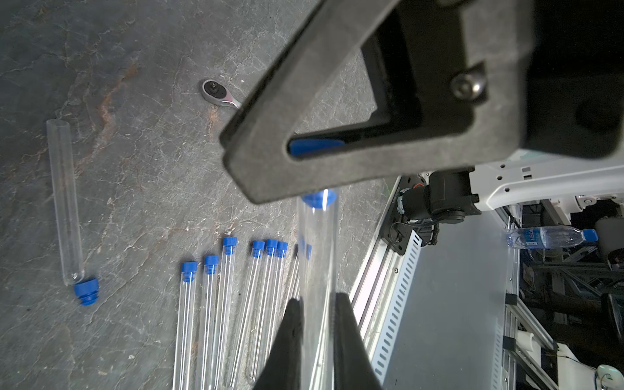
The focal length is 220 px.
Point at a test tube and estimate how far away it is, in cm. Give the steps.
Location: (59, 133)
Edge pixels: (57, 119), (73, 283)
Size in the image = √((73 − 57)² + (283 − 119)²) = 165 px
True size ≈ 15.6 cm
Distance from the camera = focal length × true size / size in the image = 220 × 15.6 / 165 = 20.8 cm
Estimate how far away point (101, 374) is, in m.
0.204
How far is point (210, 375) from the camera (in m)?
0.245
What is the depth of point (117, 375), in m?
0.209
